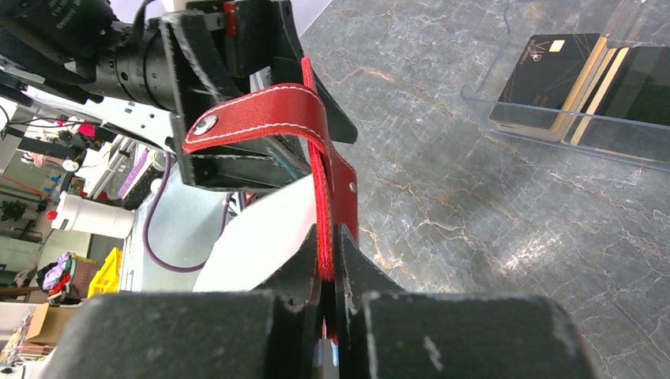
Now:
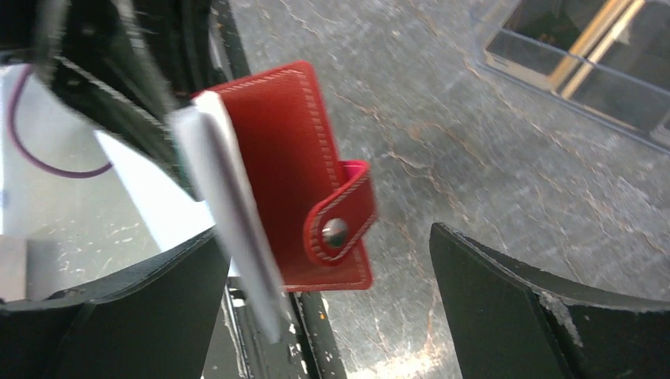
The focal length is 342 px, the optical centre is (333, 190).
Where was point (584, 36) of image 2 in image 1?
[573, 94]
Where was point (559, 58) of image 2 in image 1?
[555, 115]
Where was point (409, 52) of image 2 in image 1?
[431, 133]
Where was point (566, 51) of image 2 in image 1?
[559, 109]
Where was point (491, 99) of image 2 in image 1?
[508, 158]
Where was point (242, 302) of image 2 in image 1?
hidden
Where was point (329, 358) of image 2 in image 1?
out of view
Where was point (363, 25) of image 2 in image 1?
[393, 119]
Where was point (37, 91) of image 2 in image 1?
[166, 212]
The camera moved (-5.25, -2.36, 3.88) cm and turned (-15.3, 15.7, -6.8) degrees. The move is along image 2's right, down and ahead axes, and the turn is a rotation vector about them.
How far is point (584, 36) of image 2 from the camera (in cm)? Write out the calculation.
In image 1: (573, 94)
Lens distortion: small
Corrected for the turn = (573, 94) rotated by (15.3, -15.7, 6.8) degrees = (483, 32)
Shift in x = 483 - 584 = -101 px
Pixels from centre = 483 - 333 = 150 px
Depth = (focal length * move right - pixels from centre * move ahead) / shift = (342 * (-5.25) - 150 * 3.88) / (-101) = (-1795.5 - 582) / (-101) = -2377.5 / (-101) = 23.5 cm
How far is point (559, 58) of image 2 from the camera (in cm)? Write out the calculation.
In image 1: (555, 115)
Lens distortion: small
Corrected for the turn = (555, 115) rotated by (15.3, -15.7, 6.8) degrees = (463, 49)
Shift in x = 463 - 559 = -96 px
Pixels from centre = 463 - 333 = 130 px
Depth = (focal length * move right - pixels from centre * move ahead) / shift = (342 * (-5.25) - 130 * 3.88) / (-96) = (-1795.5 - 504.4) / (-96) = -2299.9 / (-96) = 24.0 cm
